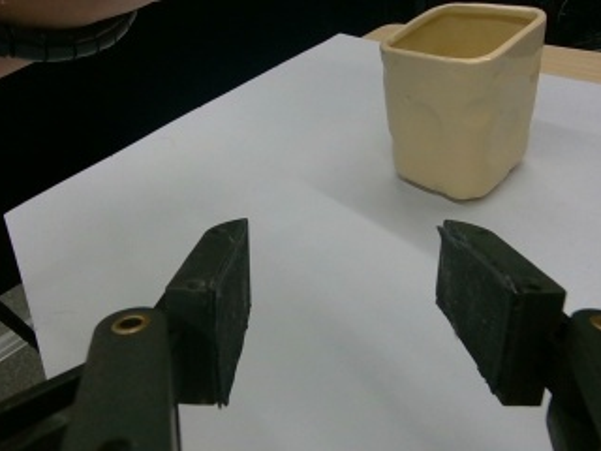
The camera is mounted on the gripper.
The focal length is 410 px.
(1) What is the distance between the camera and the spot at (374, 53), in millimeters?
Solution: 522 mm
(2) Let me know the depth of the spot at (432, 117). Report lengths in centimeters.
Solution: 25.8 cm
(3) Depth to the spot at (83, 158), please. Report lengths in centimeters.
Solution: 90.7 cm
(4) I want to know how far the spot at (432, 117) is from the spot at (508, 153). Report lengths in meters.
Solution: 0.064 m
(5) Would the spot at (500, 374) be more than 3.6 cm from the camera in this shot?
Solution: yep
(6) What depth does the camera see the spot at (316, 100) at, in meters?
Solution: 0.466 m
